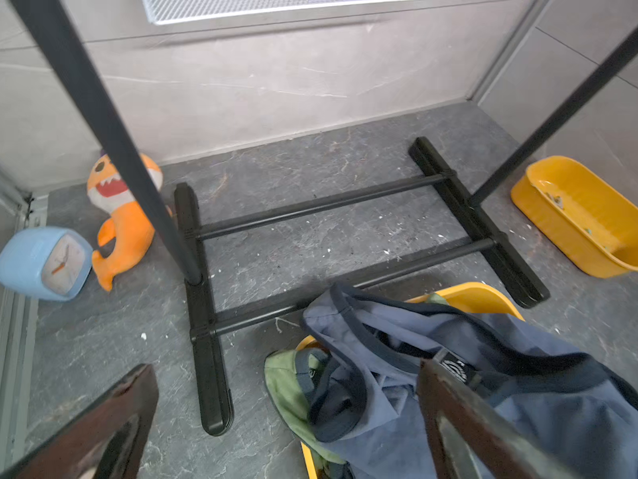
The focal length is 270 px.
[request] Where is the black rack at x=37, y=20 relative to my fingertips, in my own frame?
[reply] Left 0.129 meters, up 0.115 meters and forward 0.107 meters
